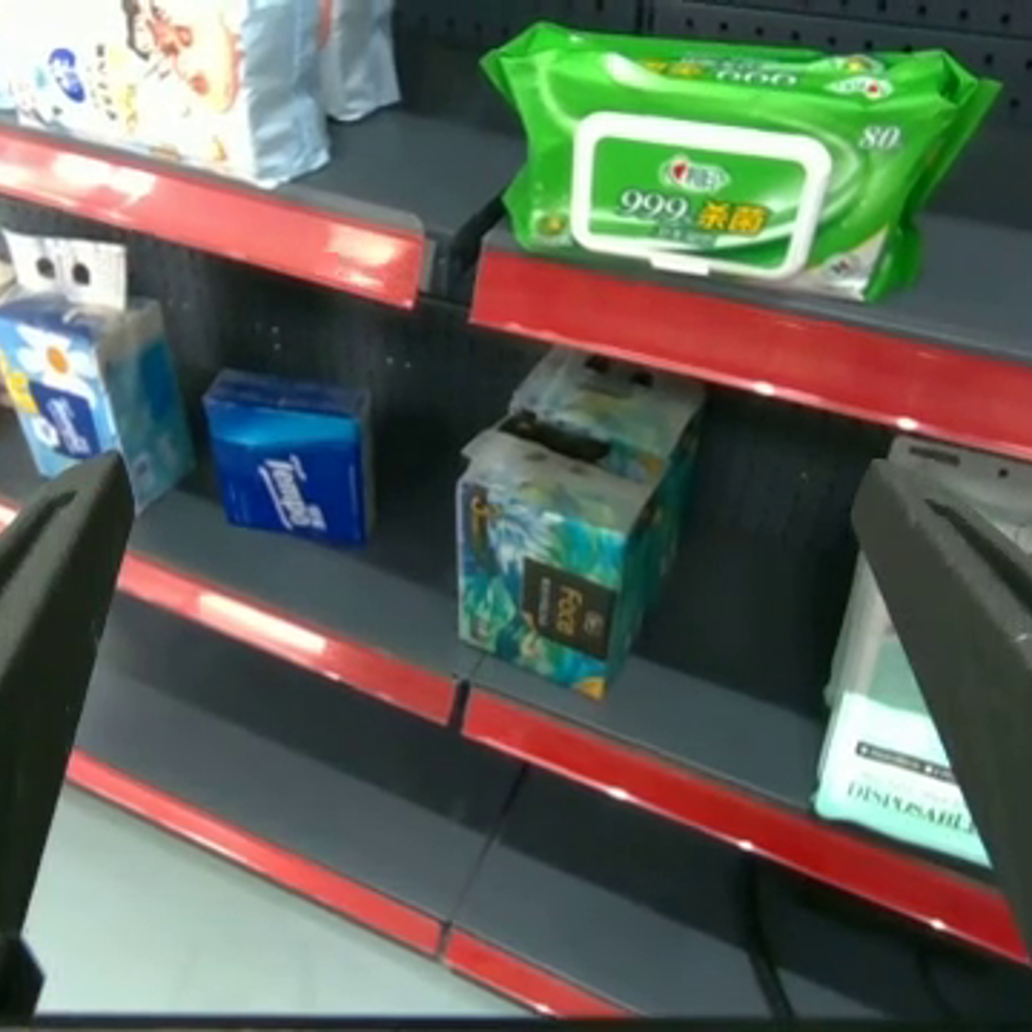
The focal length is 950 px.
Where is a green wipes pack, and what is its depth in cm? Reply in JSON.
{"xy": [732, 159], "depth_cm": 42.6}
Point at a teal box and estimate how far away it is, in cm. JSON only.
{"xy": [580, 517], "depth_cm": 66.8}
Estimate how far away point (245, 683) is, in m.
1.322
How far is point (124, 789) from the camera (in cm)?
125.3
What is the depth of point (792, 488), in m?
0.873
